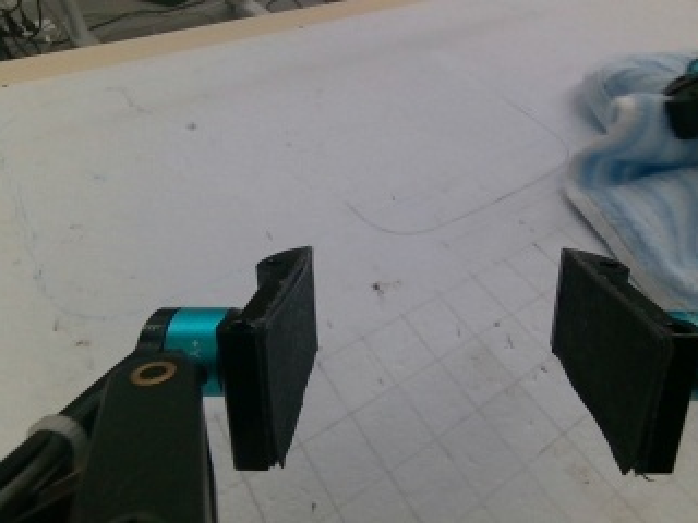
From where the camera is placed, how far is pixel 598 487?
0.486 feet

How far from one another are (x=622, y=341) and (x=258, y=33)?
0.36m

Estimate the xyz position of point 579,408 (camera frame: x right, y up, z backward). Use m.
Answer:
(0.084, -0.054, -0.166)

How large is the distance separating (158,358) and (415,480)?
0.357ft

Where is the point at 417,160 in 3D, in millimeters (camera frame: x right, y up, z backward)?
(39, 57, -262)

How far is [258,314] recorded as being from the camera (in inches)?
3.01

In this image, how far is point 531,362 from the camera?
0.587 feet

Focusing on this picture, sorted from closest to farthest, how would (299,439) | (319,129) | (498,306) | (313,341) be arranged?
1. (313,341)
2. (299,439)
3. (498,306)
4. (319,129)

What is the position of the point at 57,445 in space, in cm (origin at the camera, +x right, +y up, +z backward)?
(-3.8, -2.4, -6.5)

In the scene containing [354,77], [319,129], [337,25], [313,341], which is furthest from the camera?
[337,25]

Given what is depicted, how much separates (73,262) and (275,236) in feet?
0.28

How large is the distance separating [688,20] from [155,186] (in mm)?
500

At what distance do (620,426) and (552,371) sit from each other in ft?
0.35

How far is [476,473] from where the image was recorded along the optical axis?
0.15m

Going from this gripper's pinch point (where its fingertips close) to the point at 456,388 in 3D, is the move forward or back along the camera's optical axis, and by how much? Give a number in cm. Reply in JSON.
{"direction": "forward", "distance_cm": 6.0}

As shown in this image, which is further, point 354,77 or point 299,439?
point 354,77

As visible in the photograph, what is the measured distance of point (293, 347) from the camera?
3.42 inches

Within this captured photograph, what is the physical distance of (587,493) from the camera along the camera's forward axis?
0.482 ft

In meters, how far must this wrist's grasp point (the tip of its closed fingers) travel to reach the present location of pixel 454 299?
0.09

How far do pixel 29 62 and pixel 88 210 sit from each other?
16.9 cm

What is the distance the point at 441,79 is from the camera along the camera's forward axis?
325 mm

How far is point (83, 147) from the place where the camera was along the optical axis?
26.2cm

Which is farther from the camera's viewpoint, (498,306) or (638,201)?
(638,201)

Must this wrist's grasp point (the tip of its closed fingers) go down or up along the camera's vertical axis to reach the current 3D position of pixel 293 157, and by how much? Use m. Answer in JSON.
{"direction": "up", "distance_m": 0.063}

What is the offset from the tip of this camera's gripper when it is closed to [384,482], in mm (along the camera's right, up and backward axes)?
(-9, -64, -39)

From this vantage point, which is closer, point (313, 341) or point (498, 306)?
point (313, 341)

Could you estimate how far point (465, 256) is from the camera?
0.706ft
